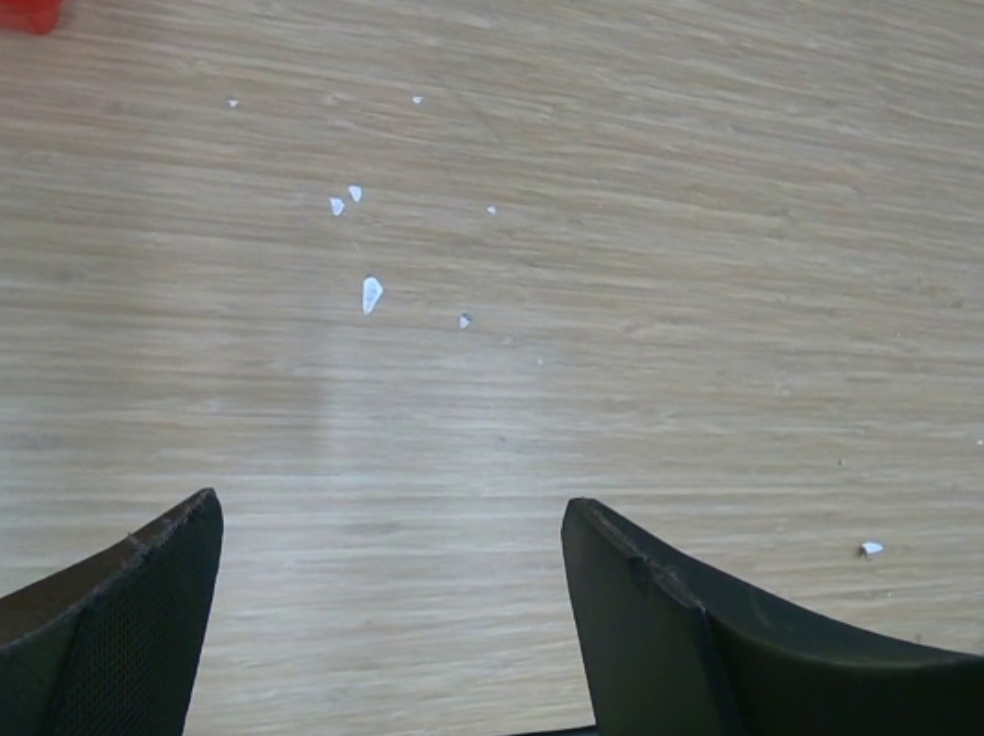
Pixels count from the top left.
Query: Which way should I jog the tool to line it up with the red tray located at column 15, row 4, left or right?
1. left
2. right
Result: 1
Query: Would the red tray located at column 15, row 4 remain out ahead of the end effector after it moves 6 cm forward?
1. No
2. Yes
Result: 2
